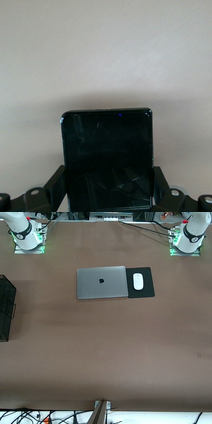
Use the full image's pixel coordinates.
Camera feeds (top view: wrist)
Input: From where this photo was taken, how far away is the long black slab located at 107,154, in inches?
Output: 5.2in, roughly.
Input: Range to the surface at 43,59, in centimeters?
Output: I'd estimate 19.4cm.
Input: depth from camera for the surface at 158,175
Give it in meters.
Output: Estimated at 0.129m.
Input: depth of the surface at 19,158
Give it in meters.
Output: 0.209m.
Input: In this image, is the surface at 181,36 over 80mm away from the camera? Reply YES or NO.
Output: YES.
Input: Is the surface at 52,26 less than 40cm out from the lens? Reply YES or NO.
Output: YES.
